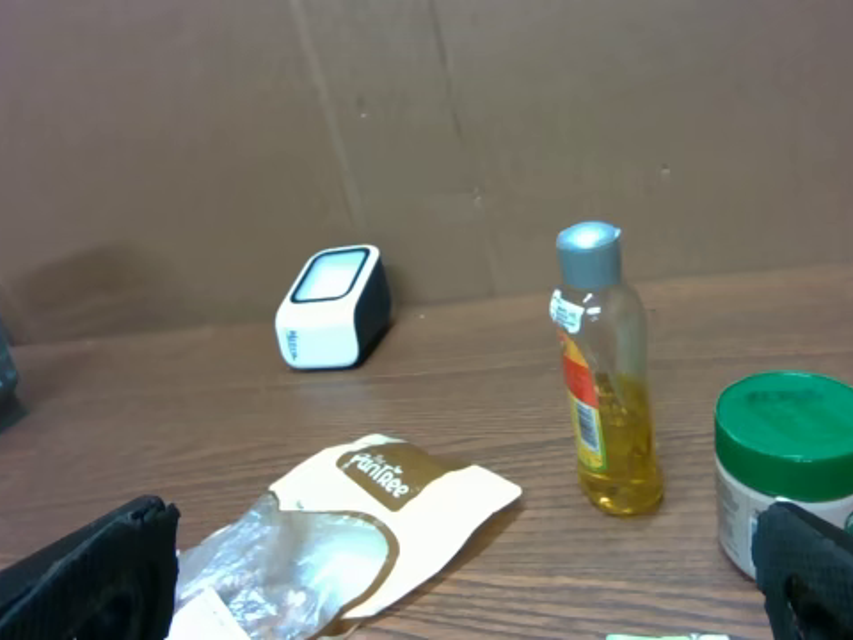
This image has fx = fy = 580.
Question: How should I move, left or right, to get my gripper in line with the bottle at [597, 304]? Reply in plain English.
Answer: From what I can see, right.

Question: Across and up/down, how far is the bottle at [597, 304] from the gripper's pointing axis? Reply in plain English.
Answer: You'd move 5.7 cm right and 4.1 cm down.

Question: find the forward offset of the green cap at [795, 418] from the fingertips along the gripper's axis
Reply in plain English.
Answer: 14.1 cm ahead.

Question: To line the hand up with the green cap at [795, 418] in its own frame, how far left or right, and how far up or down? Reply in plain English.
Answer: Move 13.8 cm right and 7.4 cm down.

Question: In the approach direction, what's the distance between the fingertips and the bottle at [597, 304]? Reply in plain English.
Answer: Estimated 19.1 cm.

